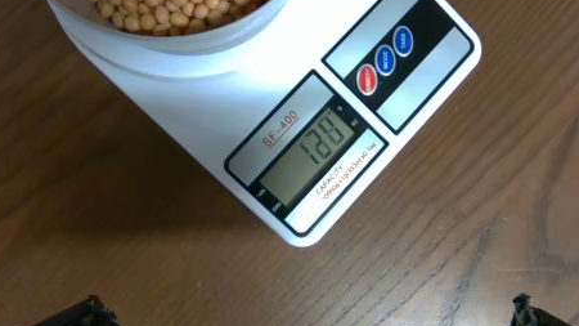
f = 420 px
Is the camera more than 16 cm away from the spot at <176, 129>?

Yes

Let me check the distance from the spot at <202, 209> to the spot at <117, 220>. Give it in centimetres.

About 4.5 cm

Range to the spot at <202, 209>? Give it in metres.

About 0.227 m

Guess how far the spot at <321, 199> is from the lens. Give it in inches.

About 8.3 in

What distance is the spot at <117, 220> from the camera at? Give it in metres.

About 0.226 m

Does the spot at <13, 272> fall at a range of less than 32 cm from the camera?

Yes

